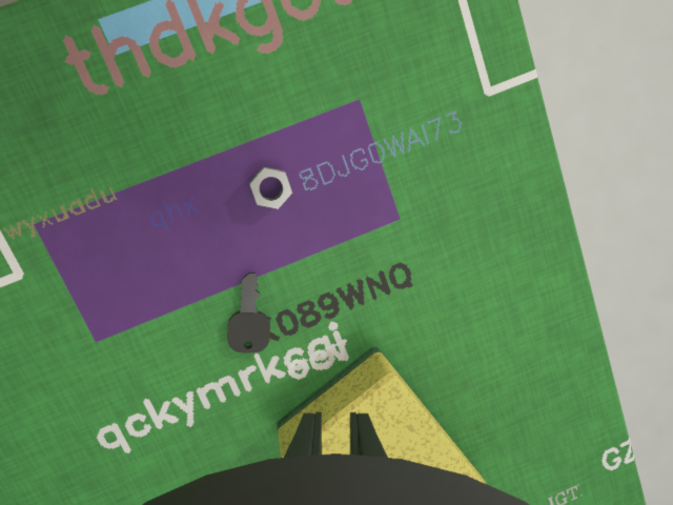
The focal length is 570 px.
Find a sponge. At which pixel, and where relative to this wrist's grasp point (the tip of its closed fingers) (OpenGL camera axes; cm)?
[386, 411], offset (2.2, -2.1, -9.6)

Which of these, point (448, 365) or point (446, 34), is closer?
point (446, 34)

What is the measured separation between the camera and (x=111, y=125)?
0.237m

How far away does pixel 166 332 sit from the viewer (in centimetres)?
26.0

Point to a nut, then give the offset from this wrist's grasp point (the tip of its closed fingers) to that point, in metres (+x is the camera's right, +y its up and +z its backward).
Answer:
(279, 198), offset (-0.025, 0.073, -0.093)

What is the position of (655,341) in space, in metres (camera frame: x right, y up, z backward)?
(0.686, -0.191, -1.221)

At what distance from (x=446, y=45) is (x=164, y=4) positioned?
0.398 feet

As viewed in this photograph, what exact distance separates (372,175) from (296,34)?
0.069m

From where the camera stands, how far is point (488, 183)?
0.271 metres

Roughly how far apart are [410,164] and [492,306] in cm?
8.4

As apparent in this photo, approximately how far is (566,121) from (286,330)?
0.973 meters

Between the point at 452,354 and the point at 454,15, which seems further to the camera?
the point at 452,354

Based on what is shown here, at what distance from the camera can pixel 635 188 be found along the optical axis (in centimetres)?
113.4

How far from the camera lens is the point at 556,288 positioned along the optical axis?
29.0 cm

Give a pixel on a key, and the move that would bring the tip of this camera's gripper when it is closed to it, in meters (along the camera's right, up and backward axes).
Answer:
(248, 321), offset (-0.040, 0.017, -0.108)

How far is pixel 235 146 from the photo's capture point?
0.813ft

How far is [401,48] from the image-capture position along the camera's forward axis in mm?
251

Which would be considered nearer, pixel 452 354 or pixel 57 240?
pixel 57 240

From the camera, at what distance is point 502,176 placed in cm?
27.2

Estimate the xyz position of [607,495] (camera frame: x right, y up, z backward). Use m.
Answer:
(0.155, -0.138, -0.324)
